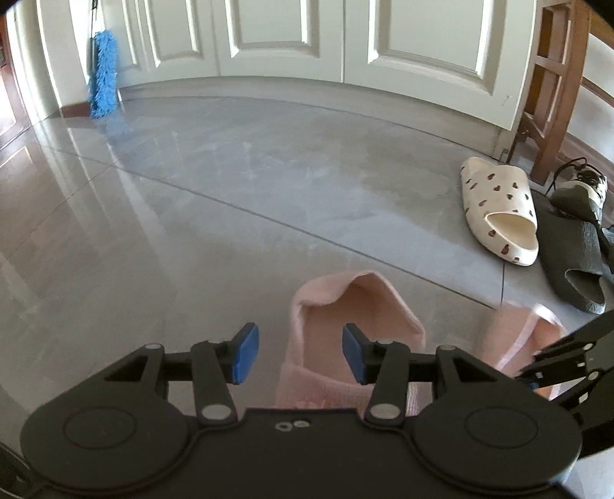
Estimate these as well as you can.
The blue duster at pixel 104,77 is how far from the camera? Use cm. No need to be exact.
80 centimeters

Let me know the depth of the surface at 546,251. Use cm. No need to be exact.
30 centimeters

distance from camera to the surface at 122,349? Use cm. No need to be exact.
25 centimeters

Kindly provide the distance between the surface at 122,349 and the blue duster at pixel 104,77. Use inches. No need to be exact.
49 inches

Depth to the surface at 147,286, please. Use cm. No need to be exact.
30 centimeters

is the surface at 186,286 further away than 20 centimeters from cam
Yes

